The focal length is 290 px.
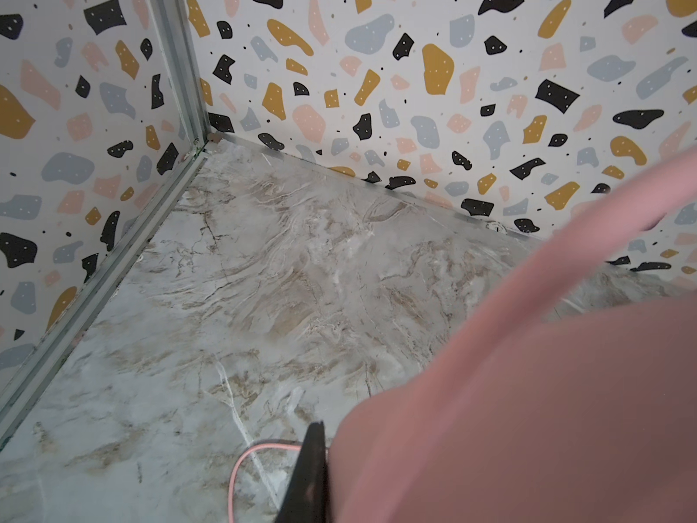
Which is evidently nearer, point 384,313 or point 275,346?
point 275,346

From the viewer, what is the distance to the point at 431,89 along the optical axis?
429mm

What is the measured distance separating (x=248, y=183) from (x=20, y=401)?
36.6 cm

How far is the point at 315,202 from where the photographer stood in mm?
490

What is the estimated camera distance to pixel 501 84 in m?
0.407

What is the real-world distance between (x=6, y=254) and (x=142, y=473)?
0.255 meters

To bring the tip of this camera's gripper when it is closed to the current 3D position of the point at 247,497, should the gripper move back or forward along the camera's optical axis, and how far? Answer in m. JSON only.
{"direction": "forward", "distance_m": 0.187}

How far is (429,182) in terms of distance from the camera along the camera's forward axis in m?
0.543

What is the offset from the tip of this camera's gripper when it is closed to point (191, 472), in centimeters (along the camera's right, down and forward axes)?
(-15.3, 14.2, 18.8)

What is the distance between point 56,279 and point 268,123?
37.1 cm

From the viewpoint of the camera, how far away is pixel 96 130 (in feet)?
1.190

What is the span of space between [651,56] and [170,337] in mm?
634

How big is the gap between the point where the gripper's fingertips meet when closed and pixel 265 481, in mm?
263

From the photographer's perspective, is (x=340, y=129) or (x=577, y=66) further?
(x=340, y=129)

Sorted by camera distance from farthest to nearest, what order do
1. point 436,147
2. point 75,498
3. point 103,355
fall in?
1. point 436,147
2. point 103,355
3. point 75,498

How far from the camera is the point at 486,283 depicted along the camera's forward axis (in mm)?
475

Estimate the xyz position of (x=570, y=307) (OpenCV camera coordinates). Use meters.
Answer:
(0.358, 0.071, 0.483)

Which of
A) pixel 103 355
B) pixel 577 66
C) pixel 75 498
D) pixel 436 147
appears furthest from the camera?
pixel 436 147

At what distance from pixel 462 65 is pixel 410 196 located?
214mm

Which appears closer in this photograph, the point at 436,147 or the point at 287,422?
the point at 287,422

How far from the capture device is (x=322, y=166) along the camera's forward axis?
0.545 m

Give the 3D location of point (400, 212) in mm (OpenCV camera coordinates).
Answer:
(91, -79, 519)

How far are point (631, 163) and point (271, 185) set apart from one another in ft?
1.778

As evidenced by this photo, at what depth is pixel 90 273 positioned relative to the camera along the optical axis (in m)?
0.402

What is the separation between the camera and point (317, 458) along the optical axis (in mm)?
74

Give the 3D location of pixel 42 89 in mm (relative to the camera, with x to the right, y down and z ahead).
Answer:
(-309, -162, 295)

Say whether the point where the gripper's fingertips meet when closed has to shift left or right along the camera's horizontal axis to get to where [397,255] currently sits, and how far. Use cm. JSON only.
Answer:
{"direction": "right", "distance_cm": 8.1}
